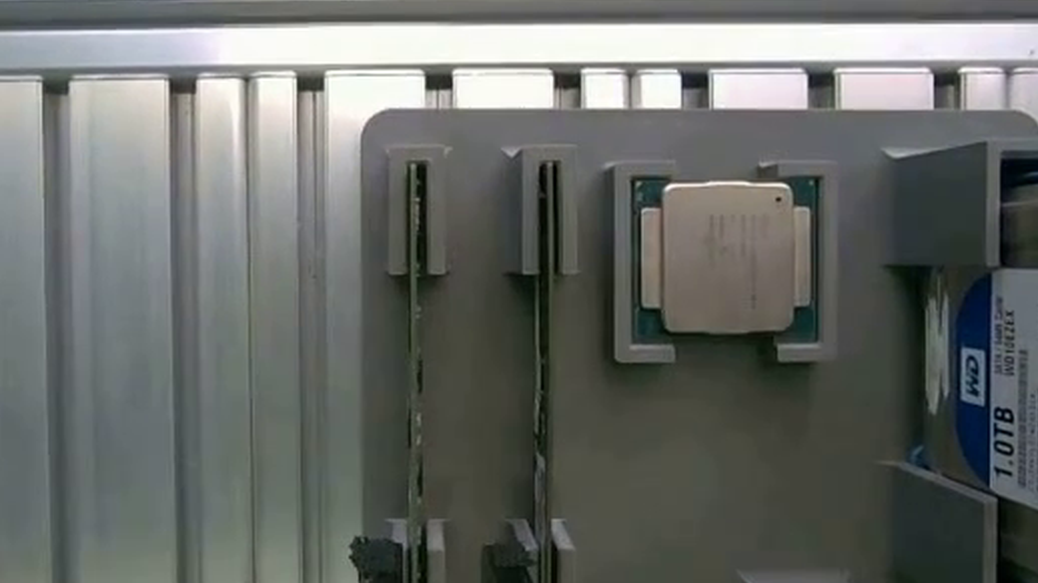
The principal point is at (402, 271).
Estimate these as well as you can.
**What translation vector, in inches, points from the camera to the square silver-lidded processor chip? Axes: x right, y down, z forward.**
(3.6, -0.2, 8.8)

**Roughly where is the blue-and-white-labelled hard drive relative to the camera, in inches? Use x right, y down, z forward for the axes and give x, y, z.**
(6.1, 1.4, 8.0)

